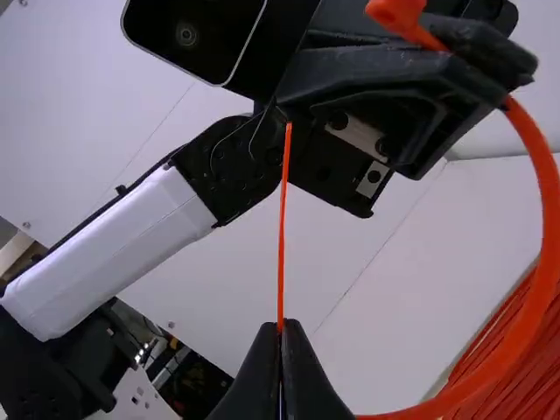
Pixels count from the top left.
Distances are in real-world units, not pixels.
The distance of the spot at (220, 127) from the spot at (31, 290) is about 7.5 inches.
Between the spot at (181, 133) and the spot at (481, 49), the distance is 30.6 inches.
Out of the spot at (31, 290) and the spot at (324, 186), the one further from the camera is the spot at (31, 290).
